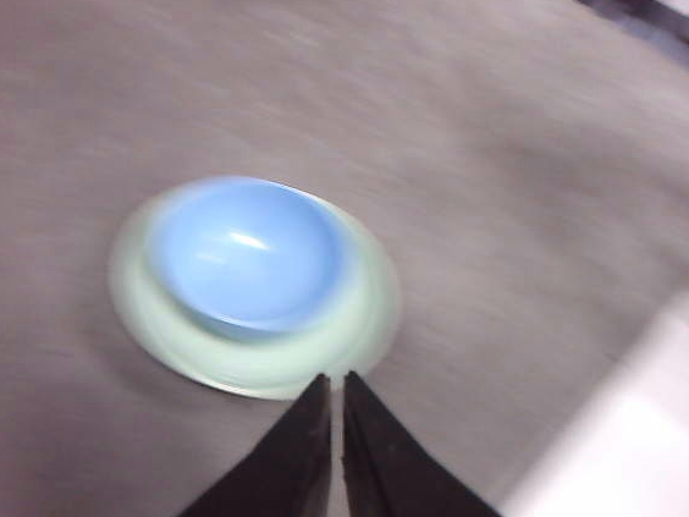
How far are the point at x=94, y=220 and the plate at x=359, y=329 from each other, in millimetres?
234 mm
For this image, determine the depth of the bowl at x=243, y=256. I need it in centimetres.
45.9 cm
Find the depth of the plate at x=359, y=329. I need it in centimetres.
43.5 cm
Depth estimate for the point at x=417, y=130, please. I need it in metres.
0.627 m
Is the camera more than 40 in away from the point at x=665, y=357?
No
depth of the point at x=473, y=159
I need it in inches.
24.2 in
